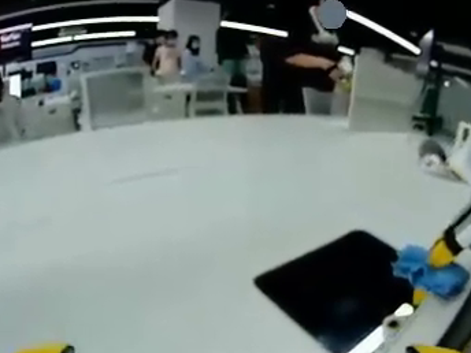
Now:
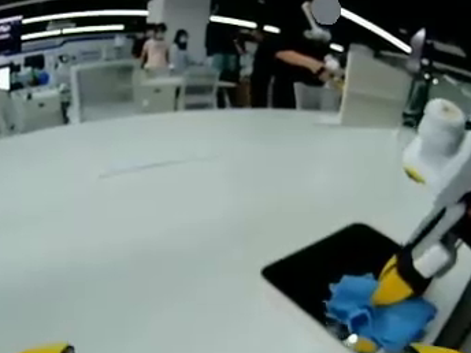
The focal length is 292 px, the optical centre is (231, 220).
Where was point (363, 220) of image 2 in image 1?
[364, 228]
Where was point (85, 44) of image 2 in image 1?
[97, 50]
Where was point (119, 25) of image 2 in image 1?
[131, 31]
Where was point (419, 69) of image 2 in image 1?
[428, 71]
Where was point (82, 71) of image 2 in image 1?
[92, 79]
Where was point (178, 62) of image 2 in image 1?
[190, 68]
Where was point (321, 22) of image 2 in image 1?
[327, 26]
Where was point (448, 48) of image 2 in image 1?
[457, 49]
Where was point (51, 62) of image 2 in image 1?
[63, 68]
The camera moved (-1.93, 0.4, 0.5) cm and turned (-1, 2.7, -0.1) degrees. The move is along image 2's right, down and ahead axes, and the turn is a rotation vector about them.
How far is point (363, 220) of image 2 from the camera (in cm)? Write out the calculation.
Same point in image 1: (364, 228)
Lens distortion: too large to triangulate
Depth by eye ≈ 46.3 cm
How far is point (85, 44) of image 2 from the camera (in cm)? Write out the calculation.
Same point in image 1: (97, 50)
Lens distortion: too large to triangulate
Depth by eye ≈ 398.9 cm
